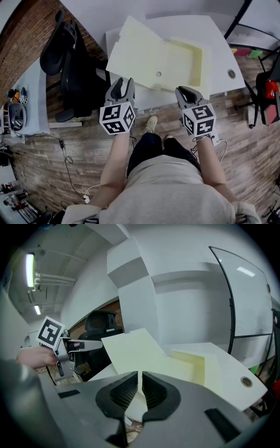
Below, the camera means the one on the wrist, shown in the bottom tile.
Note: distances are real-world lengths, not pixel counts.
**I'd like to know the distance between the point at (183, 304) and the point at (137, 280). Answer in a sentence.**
I get 56.1 centimetres.

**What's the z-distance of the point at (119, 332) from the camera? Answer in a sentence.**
I'd say 71.1 centimetres.

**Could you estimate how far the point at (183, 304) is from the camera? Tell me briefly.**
Estimated at 60.6 centimetres.

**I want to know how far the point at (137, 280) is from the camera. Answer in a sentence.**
The depth is 55.9 centimetres.

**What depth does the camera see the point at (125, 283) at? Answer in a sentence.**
I'd estimate 59.7 centimetres.

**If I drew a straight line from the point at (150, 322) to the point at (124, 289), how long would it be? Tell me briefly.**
Straight line: 49.0 centimetres.

